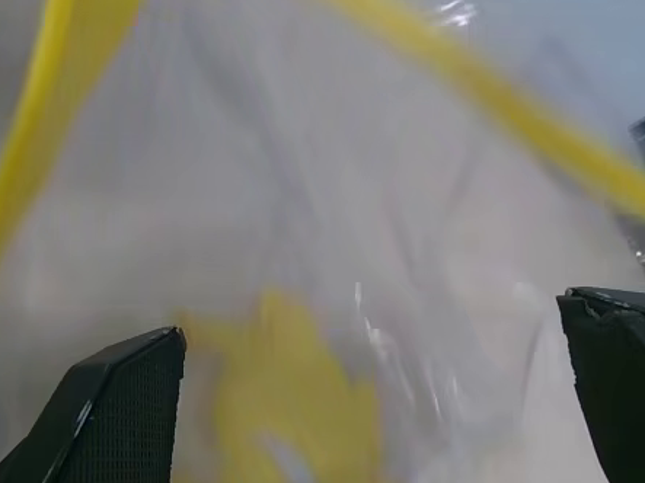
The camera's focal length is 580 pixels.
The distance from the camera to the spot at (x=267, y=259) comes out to 176 mm.
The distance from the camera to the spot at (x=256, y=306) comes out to 163 mm.
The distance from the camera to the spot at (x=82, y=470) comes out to 66 mm.
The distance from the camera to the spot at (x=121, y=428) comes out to 78 mm.
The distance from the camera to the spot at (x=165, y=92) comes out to 180 mm.
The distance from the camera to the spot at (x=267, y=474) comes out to 141 mm.
